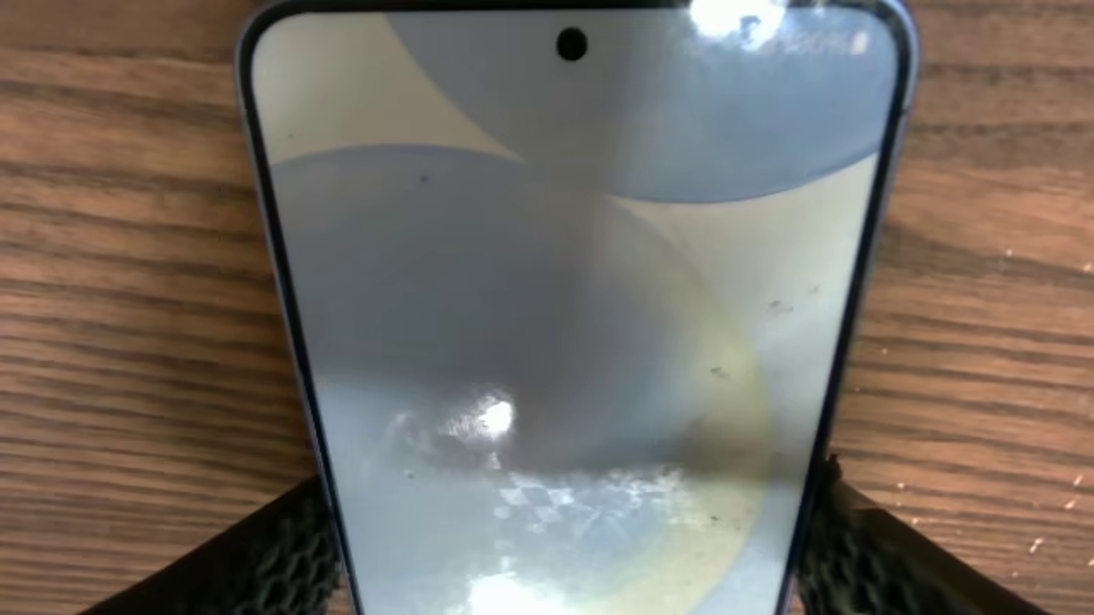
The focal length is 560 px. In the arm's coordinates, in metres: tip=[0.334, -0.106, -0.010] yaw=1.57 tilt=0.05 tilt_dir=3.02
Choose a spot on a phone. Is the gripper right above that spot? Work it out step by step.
Phone: at (575, 180)
Where the gripper would land: (542, 505)
Error right in the image ≈ 0.003 m
Error up in the image ≈ 0.057 m
Image right, in the arm's axes = (cos(yaw), sin(yaw)) = (cos(1.57), sin(1.57)) = (0.001, 1.000)
Image up, in the arm's axes = (-sin(yaw), cos(yaw)) = (-1.000, 0.001)
Move = error right × image right + error up × image up = 0.003 × (0.001, 1.000) + 0.057 × (-1.000, 0.001) = (-0.057, 0.003) m
Target = tip + move = (0.334, -0.106) + (-0.057, 0.003) = (0.277, -0.103) m
Distance to move = √((-0.057)² + 0.003²) = 0.057 m
Lined up (within 0.02 m)? 0.057 ≥ 0.02, so no
